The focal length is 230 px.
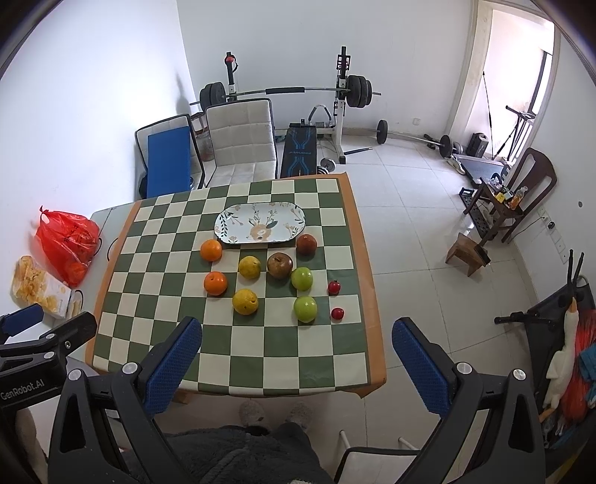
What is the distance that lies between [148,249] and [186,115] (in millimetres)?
903

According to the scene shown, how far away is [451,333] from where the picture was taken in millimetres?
1118

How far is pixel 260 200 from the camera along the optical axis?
2.429 ft

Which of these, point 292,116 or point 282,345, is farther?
point 292,116

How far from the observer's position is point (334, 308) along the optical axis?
0.520 m

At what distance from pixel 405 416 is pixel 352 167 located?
1.974 m

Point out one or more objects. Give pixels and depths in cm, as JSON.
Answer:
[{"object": "empty patterned oval plate", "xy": [260, 222], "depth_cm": 67.7}, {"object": "small wooden stool", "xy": [468, 255], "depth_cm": 122.9}, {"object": "brown apple", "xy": [279, 265], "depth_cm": 54.5}]

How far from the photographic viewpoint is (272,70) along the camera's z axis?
5.460 ft

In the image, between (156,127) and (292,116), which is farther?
(292,116)

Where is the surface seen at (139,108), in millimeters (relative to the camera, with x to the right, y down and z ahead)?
(-1028, -950, 1018)

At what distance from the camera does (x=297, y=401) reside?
955mm

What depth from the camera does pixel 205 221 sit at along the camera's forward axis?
2.301 ft

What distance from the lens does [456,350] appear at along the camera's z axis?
105.1 cm

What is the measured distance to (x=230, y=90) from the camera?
158.8 cm

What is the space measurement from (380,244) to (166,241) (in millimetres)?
1297

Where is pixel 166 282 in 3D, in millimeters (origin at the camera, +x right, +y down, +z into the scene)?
(-370, 86, 581)

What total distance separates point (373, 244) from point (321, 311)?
42.68 inches

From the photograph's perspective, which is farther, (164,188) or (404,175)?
(404,175)
